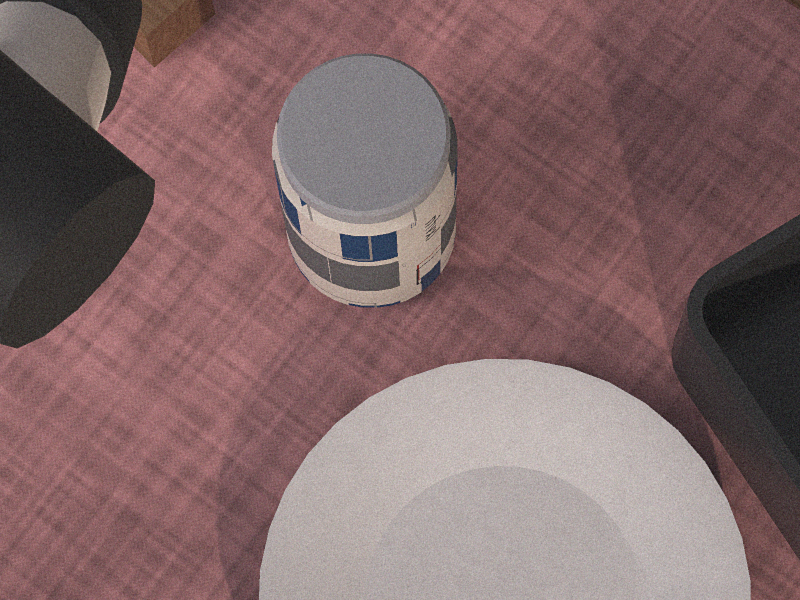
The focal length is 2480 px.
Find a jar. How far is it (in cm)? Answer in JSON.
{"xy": [367, 179], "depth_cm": 110.9}
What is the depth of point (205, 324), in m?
1.240
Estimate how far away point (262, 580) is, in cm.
118.2
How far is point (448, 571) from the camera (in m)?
1.199
